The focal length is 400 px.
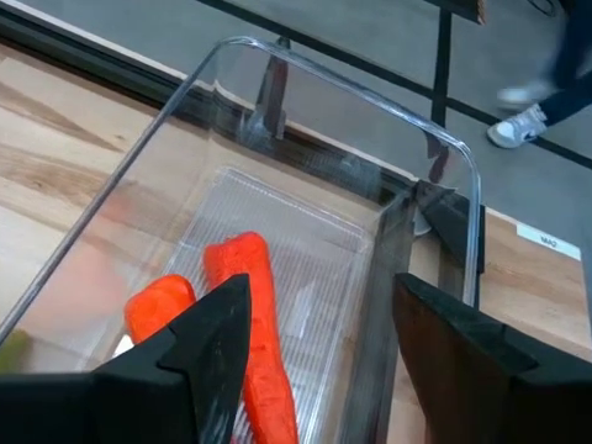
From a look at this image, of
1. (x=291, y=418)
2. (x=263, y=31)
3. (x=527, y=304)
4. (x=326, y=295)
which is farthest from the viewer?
(x=263, y=31)

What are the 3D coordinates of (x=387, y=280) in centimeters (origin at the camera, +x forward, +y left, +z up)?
(26.9, -6.1, -3.9)

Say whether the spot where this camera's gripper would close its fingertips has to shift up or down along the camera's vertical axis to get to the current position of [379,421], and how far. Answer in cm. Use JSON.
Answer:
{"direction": "down", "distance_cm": 9.0}

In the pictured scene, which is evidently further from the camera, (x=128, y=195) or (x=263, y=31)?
(x=263, y=31)

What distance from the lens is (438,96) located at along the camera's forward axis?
70.38 inches

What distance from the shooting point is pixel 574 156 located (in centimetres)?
188.4

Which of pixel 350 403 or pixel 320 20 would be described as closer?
pixel 350 403

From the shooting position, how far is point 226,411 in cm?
7.8

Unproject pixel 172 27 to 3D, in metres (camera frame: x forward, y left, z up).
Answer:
(1.509, 0.472, 0.738)

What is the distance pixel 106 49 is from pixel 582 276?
42.3cm

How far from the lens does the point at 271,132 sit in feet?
0.965

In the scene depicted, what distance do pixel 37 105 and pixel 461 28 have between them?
232.8cm

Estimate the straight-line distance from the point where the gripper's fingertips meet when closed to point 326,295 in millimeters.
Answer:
160

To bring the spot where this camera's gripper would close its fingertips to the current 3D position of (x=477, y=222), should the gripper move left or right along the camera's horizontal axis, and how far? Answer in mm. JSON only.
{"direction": "right", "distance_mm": 87}

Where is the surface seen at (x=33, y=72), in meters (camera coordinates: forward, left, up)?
(0.279, 0.187, 0.107)

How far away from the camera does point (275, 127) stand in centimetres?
28.4

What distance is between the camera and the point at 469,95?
1862 mm

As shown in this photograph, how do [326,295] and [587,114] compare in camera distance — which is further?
[587,114]

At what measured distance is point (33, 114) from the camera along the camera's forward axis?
0.264 metres

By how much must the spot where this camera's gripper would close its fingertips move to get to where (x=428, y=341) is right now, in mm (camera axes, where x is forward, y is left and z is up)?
(-25, -20, -6)

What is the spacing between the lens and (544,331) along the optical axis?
0.308 metres

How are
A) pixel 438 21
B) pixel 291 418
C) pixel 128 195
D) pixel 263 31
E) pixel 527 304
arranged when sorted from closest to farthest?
pixel 128 195, pixel 291 418, pixel 527 304, pixel 263 31, pixel 438 21

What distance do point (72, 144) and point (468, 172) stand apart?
0.249m

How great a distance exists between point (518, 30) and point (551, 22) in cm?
36.7

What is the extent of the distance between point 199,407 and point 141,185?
0.145 meters

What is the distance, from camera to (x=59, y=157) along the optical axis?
0.838ft

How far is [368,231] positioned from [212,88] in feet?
0.497
